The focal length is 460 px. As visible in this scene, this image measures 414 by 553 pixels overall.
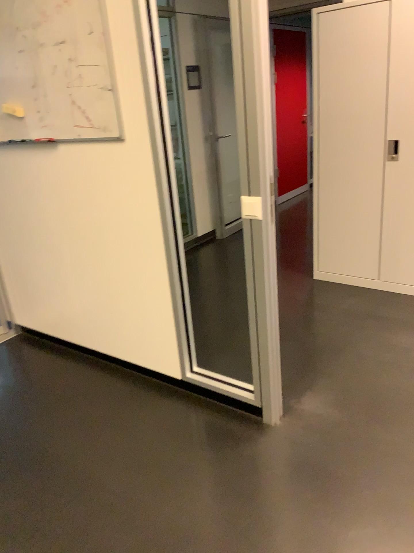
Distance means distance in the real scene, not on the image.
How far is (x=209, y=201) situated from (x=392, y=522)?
12.2 ft

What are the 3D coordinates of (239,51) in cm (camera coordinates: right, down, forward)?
(12, -78, 163)

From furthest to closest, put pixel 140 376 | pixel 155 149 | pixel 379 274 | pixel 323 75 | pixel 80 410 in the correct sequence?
pixel 379 274 > pixel 323 75 > pixel 140 376 > pixel 80 410 > pixel 155 149

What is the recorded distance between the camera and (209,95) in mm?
4551

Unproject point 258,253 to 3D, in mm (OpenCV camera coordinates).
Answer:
(211, -71, 1845)

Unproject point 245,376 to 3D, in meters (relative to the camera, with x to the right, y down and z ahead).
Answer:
(0.21, 0.55, 2.41)

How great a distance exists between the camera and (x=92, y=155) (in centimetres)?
222

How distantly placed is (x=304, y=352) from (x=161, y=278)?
985 mm

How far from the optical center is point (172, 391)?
241cm

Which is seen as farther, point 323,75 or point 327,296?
point 327,296

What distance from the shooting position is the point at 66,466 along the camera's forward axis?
78.0 inches

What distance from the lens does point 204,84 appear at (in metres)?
4.47

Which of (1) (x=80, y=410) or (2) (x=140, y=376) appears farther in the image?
(2) (x=140, y=376)

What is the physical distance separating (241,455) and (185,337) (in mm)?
648

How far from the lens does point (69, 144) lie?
2301 mm

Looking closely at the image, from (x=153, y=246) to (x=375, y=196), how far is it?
70.0 inches

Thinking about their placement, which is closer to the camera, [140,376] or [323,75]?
[140,376]

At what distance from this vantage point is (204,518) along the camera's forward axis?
1.67 meters

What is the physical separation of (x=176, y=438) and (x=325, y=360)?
0.96 m

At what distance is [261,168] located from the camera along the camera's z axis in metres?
1.72

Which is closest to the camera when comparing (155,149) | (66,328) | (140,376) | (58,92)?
(155,149)

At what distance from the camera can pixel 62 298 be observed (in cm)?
276

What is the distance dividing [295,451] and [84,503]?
87cm
